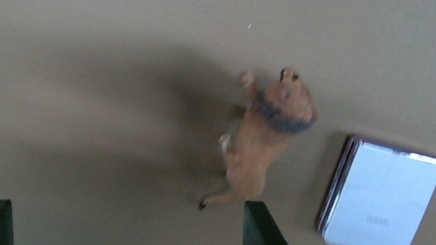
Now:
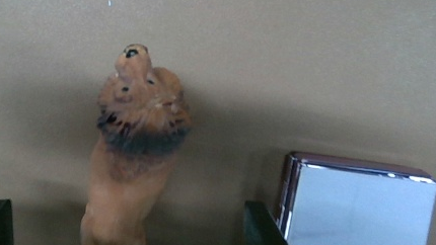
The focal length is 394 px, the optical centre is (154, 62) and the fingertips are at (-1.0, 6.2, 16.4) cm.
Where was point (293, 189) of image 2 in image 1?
[349, 160]
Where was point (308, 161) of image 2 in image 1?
[363, 141]
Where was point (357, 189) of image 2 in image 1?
[390, 164]
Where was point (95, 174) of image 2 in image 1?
[247, 137]
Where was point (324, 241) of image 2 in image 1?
[364, 193]
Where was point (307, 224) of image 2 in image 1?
[356, 181]
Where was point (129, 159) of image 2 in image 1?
[276, 133]
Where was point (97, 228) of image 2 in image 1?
[247, 168]
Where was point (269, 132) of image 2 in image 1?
[338, 120]
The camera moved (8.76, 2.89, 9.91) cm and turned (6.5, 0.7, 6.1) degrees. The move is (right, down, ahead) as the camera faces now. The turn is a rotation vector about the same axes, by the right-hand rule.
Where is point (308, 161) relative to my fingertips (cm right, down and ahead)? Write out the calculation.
Same point in image 1: (363, 141)
Lens distortion: small
Without the rotation = (363, 141) rotated by (-6.5, -0.7, -6.1) degrees = (372, 165)
Parallax in x = 372 - 308 = 64 px
Pixels from centre = 372 - 154 = 218 px
Depth = (focal length * move right - pixels from centre * move ahead) / parallax = (394 * 8.76 - 218 * 9.91) / 64 = (3451.44 - 2160.38) / 64 = 1291.06 / 64 = 20.2 cm
Right of the camera = (x - centre x) * depth / focal length = (308 - 154) * 20.2 / 394 = 7.9 cm
Down from the camera = (y - centre y) * depth / focal length = (161 - 62) * 20.2 / 394 = 5.1 cm
Offset = (right, down, depth) - fingertips = (7.9, 5.1, 20.2) - (-1.0, 6.2, 16.4) = (8.9, -1.1, 3.8) cm
Between the fingers? no
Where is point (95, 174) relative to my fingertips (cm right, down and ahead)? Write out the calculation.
Same point in image 1: (247, 137)
Lens distortion: small
Without the rotation = (247, 137) rotated by (-6.5, -0.7, -6.1) degrees = (254, 174)
Parallax in x = 254 - 95 = 159 px
Pixels from centre = 254 - 154 = 100 px
Depth = (focal length * move right - pixels from centre * move ahead) / parallax = (394 * 8.76 - 100 * 9.91) / 159 = (3451.44 - 991) / 159 = 2460.44 / 159 = 15.5 cm
Right of the camera = (x - centre x) * depth / focal length = (95 - 154) * 15.5 / 394 = -2.3 cm
Down from the camera = (y - centre y) * depth / focal length = (174 - 62) * 15.5 / 394 = 4.4 cm
Offset = (right, down, depth) - fingertips = (-2.3, 4.4, 15.5) - (-1.0, 6.2, 16.4) = (-1.3, -1.8, -0.9) cm
Between the fingers? no
